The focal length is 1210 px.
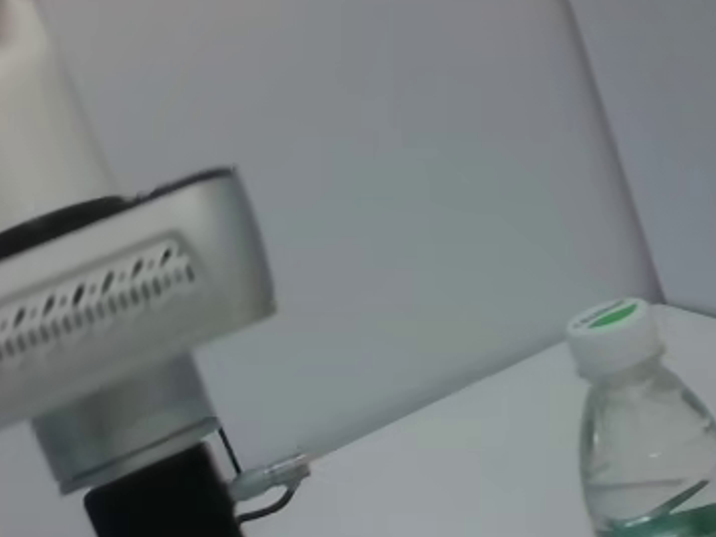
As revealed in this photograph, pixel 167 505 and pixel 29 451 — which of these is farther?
pixel 29 451

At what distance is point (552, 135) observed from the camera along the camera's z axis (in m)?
0.94

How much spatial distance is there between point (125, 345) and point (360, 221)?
1.830 feet

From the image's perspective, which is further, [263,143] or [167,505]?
[263,143]

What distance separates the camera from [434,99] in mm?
912

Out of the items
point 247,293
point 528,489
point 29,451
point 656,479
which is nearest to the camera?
point 247,293

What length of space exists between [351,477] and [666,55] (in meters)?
0.36

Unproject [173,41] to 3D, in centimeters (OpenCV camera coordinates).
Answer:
(-12.8, -15.7, 86.1)

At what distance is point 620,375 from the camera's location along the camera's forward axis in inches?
17.49

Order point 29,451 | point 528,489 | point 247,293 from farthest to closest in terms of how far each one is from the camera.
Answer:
point 29,451, point 528,489, point 247,293

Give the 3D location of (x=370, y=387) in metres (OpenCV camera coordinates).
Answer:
(0.009, 0.093, 0.936)

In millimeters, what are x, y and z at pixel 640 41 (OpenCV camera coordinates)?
(195, -157, 854)

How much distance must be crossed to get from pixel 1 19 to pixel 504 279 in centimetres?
60.2

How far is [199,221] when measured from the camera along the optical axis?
36.6cm

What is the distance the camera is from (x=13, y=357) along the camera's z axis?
355 mm

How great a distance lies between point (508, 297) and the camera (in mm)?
954

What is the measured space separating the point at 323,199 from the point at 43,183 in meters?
0.52

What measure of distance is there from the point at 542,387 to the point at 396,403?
12.1 cm

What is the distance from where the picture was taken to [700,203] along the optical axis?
865 millimetres

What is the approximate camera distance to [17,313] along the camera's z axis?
1.166 ft

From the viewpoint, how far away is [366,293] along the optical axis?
3.031ft

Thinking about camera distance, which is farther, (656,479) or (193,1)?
(193,1)
